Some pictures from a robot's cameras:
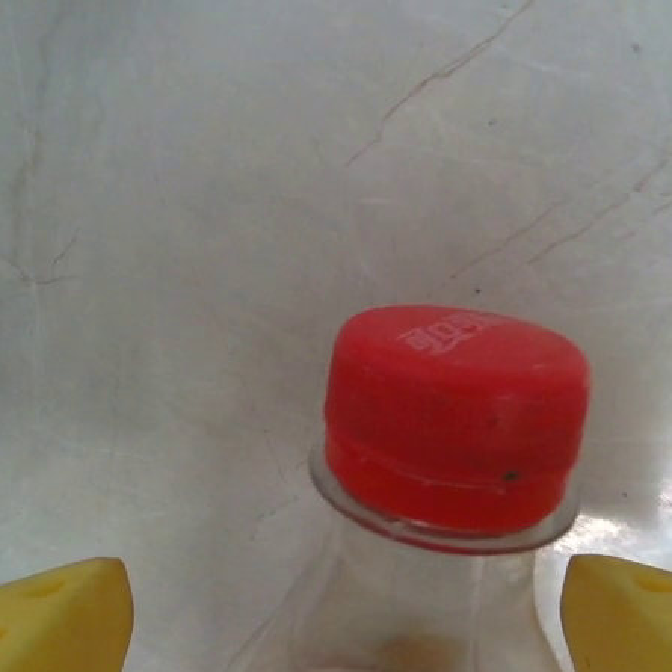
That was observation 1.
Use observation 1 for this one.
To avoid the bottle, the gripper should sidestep left.
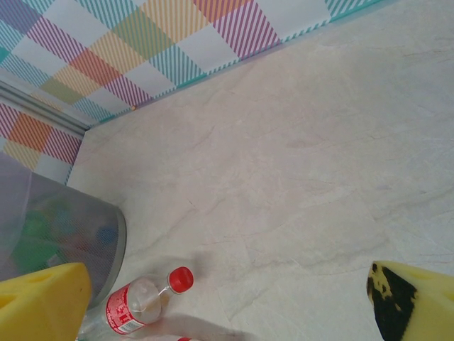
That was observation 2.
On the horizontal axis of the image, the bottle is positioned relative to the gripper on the left.
